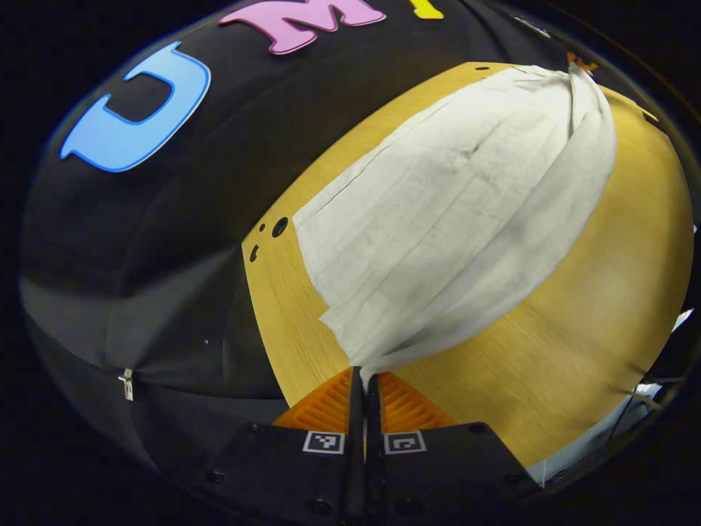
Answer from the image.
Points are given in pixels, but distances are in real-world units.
How far would I have to move to get from the point at [339, 239] to the point at [417, 98] in a straight line?
52.9cm
i need the depth for the point at [418, 102]
47.1cm
Depth to the point at [469, 209], please.
25.3cm
I want the one farther from the camera, the point at [350, 220] or the point at [417, 98].
the point at [417, 98]
Guess how far the point at [339, 239] is from the lens.
38.1cm
